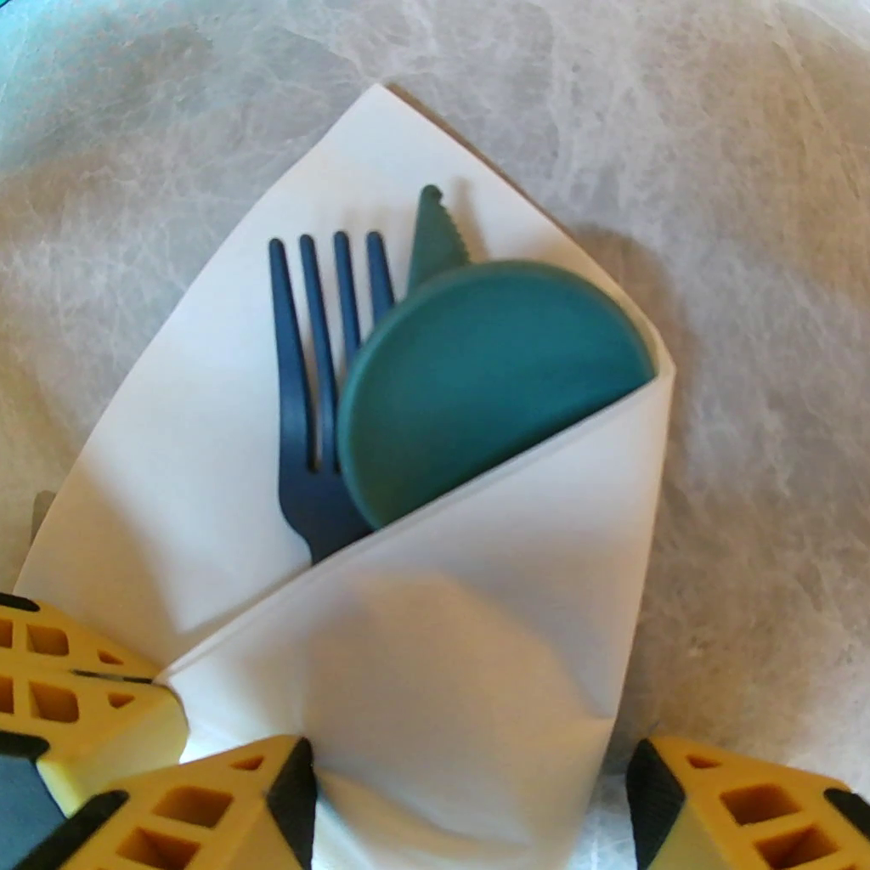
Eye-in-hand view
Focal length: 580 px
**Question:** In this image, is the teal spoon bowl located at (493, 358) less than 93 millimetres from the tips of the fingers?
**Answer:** yes

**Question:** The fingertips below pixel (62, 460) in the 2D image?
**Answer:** yes

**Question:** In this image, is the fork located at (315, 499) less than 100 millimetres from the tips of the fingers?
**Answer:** yes

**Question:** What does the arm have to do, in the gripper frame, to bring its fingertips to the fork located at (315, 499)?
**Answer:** 27 millimetres left, 38 millimetres up, 21 millimetres forward

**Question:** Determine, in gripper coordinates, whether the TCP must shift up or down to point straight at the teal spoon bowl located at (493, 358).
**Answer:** up

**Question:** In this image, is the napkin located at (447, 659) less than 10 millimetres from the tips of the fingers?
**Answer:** no

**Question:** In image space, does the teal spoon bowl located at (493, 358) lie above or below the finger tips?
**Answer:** above

